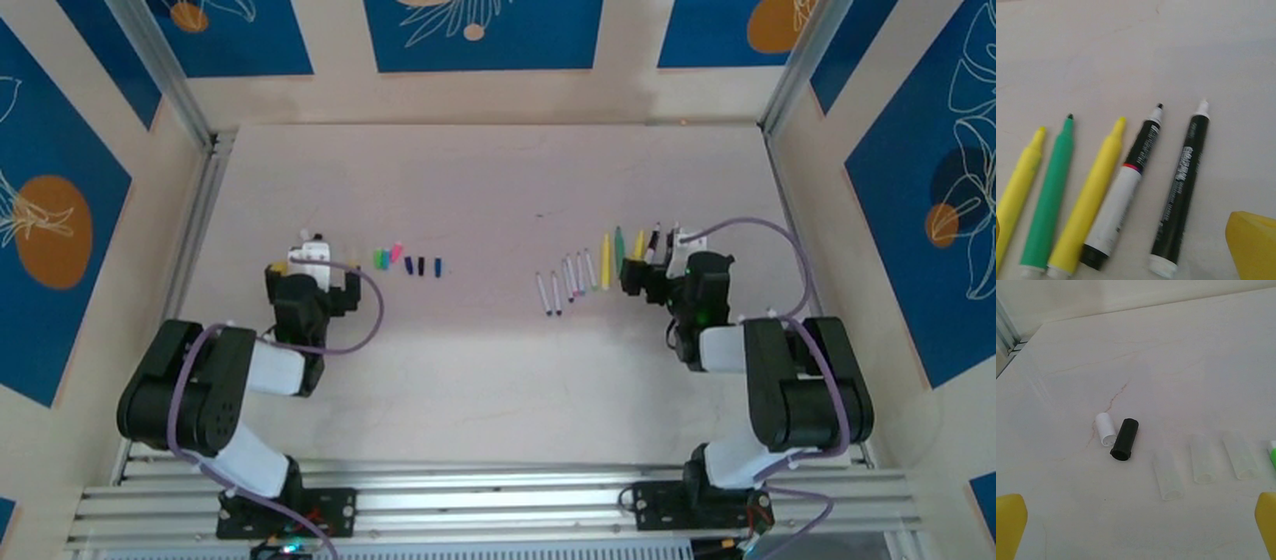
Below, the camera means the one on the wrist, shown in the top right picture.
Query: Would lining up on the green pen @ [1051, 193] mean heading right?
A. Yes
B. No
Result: B
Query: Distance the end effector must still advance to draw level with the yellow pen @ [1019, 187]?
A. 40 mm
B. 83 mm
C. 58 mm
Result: C
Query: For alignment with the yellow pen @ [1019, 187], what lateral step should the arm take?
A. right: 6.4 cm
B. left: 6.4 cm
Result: B
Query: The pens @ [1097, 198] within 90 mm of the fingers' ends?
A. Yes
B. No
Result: A
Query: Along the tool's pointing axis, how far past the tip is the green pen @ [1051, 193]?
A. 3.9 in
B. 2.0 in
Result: B
